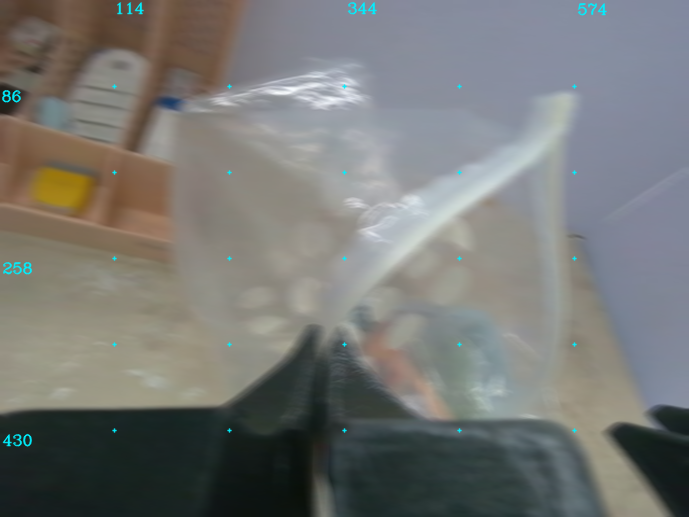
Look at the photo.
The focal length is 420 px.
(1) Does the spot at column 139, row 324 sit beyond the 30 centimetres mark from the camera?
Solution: Yes
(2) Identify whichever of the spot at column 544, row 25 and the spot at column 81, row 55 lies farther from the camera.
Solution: The spot at column 544, row 25
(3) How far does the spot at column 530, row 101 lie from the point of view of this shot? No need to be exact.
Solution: ~69 centimetres
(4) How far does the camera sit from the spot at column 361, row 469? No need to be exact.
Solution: ~3 centimetres
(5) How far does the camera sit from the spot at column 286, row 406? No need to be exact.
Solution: ~8 centimetres
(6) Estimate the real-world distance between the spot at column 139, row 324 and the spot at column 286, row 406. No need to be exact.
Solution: ~39 centimetres
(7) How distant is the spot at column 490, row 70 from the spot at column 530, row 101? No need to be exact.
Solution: ~10 centimetres
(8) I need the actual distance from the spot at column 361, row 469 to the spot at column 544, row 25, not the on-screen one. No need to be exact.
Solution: ~71 centimetres
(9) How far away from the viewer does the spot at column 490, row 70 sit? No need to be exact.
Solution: ~64 centimetres
